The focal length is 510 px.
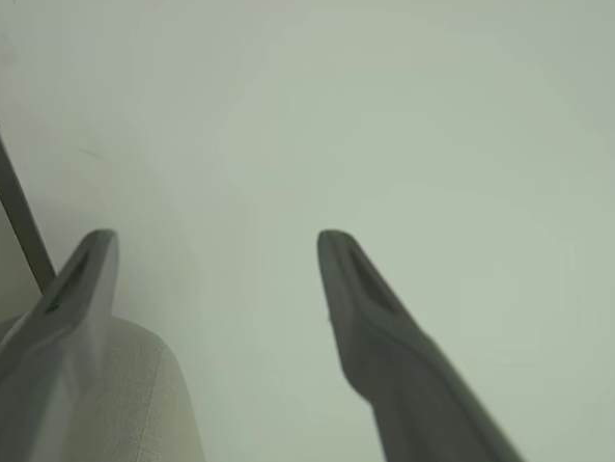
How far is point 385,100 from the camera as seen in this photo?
28.69 inches

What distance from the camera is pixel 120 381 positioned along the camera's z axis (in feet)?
2.051

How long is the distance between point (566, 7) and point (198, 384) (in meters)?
0.974

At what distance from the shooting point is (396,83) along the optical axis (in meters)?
0.716

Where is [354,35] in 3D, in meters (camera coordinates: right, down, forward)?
(0.062, -0.260, 0.674)

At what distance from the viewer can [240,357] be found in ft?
3.545

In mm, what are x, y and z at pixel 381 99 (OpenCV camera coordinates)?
(103, -188, 728)

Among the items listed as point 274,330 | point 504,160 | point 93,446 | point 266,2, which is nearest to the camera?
point 93,446

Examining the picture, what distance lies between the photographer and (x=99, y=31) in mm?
647

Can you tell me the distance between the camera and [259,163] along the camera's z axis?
2.583ft

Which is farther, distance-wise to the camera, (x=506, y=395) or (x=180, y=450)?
(x=506, y=395)

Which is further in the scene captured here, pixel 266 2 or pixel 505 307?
pixel 505 307

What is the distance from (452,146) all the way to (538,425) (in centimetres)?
75.9

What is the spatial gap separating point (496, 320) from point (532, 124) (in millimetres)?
406

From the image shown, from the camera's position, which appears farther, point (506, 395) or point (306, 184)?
point (506, 395)

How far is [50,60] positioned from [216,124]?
25.8 cm

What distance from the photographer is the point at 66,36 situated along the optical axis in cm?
64.7

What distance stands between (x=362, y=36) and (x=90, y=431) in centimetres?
60.4

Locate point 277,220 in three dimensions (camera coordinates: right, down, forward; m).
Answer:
(-0.052, -0.018, 0.857)

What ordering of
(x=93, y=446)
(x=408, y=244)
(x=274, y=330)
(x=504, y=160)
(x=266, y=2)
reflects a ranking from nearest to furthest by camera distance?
(x=93, y=446) < (x=266, y=2) < (x=504, y=160) < (x=408, y=244) < (x=274, y=330)

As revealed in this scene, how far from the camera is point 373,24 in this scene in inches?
26.23

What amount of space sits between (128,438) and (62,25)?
55.0 cm

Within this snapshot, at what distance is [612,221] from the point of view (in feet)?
2.803
